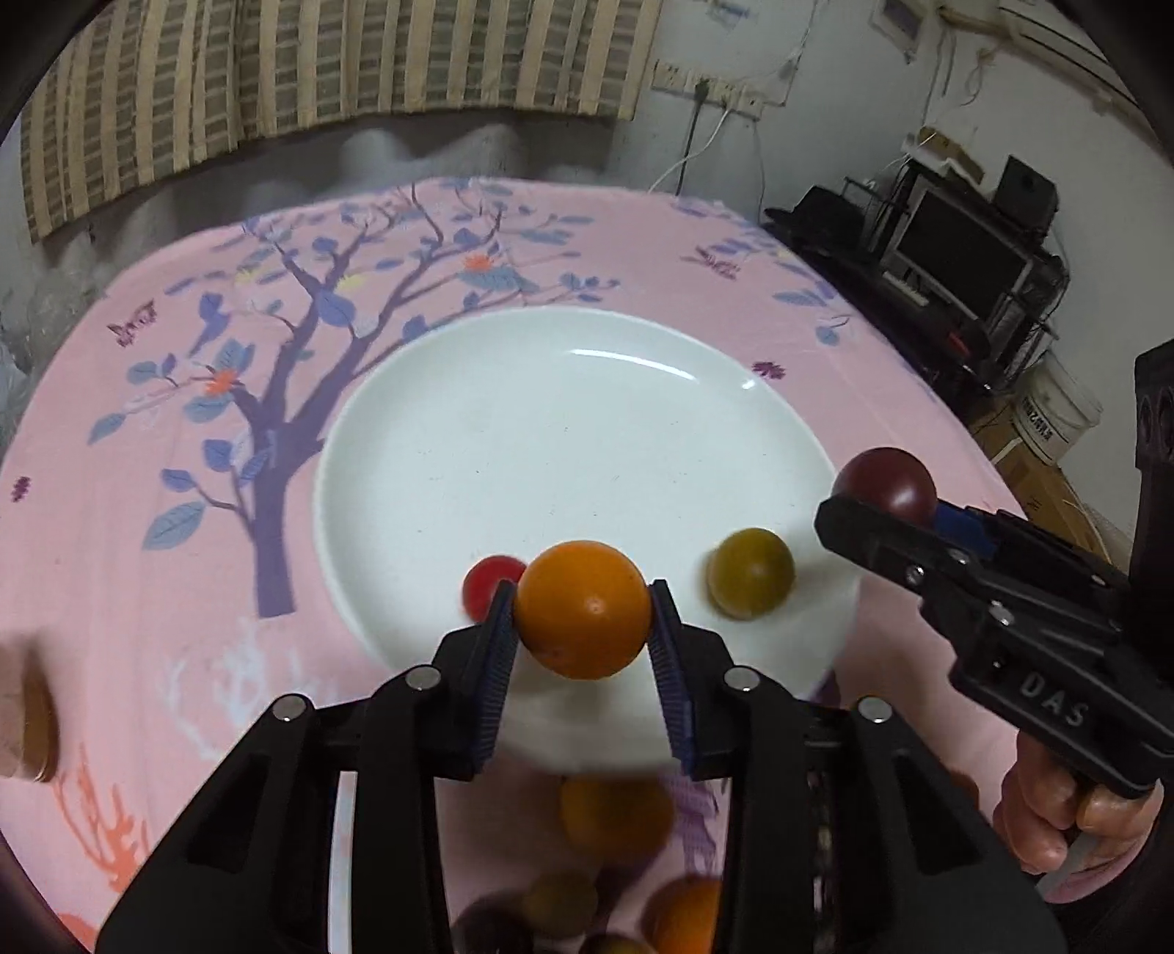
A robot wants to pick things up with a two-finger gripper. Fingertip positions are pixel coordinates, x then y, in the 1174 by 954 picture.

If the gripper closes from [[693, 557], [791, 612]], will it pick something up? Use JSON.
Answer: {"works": true}

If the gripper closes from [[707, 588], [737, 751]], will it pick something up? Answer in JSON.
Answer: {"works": false, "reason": "finger_hits_object"}

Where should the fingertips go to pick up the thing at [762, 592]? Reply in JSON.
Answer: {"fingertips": [[674, 577], [809, 586]]}

